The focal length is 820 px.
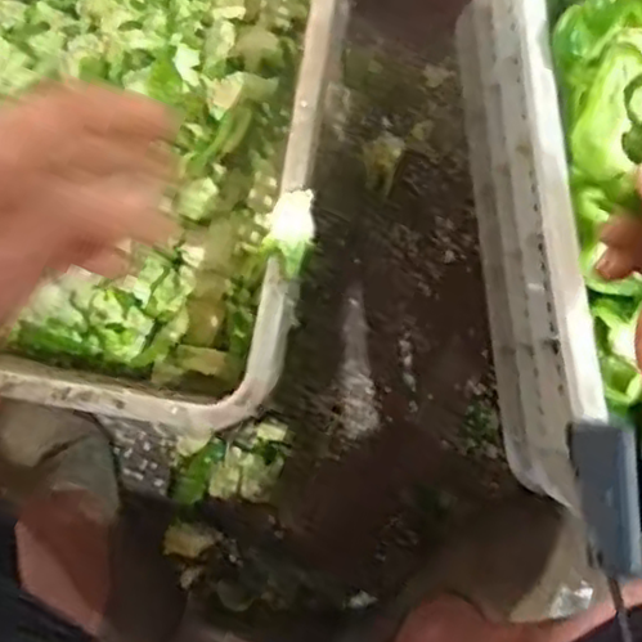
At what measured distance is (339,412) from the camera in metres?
0.84

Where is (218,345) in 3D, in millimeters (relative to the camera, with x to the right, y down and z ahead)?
(-89, 16, 715)

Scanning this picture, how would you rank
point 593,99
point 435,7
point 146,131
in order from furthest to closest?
point 435,7, point 593,99, point 146,131

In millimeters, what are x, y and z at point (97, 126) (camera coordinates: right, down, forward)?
(-86, -75, 304)

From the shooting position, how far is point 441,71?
2.788ft

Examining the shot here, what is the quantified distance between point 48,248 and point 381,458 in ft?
1.96

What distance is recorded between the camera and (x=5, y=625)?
1.291 ft

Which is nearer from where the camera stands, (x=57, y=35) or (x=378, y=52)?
(x=57, y=35)

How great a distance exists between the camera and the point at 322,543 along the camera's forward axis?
2.675 ft

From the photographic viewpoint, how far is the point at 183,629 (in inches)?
30.71

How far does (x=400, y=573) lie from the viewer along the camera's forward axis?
0.81 metres

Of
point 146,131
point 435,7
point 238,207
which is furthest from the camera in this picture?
point 435,7

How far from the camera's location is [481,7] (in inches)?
28.46

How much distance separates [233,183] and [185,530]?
1.066 ft

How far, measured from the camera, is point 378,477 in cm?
82.6

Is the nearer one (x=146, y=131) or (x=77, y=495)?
(x=146, y=131)

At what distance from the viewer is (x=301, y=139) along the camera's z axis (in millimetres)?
571

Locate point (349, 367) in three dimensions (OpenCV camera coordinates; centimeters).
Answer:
(2.7, 3.9, 84.3)

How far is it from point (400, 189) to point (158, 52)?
0.29 metres

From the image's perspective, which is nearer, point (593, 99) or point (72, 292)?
point (593, 99)

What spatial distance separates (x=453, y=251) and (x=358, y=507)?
0.27 metres

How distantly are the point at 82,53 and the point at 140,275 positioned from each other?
0.21m
